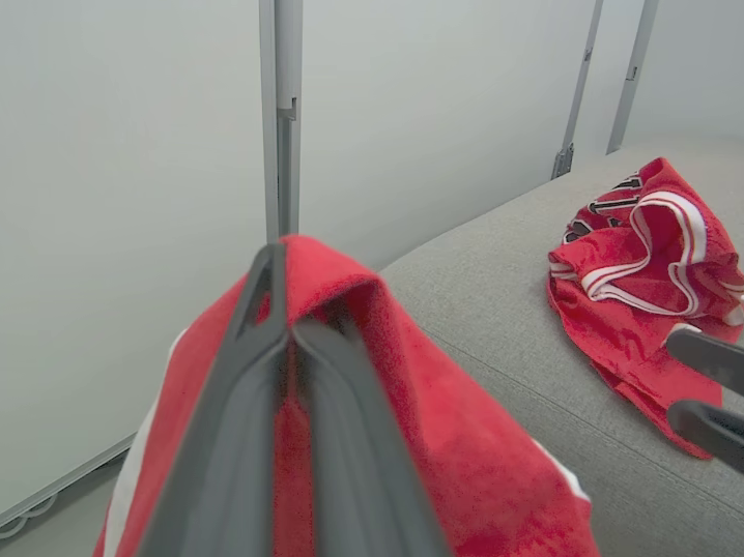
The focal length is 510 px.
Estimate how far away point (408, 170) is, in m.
0.988
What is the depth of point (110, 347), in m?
0.638
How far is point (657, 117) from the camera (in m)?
1.305
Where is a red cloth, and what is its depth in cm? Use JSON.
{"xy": [647, 279], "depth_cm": 45.0}
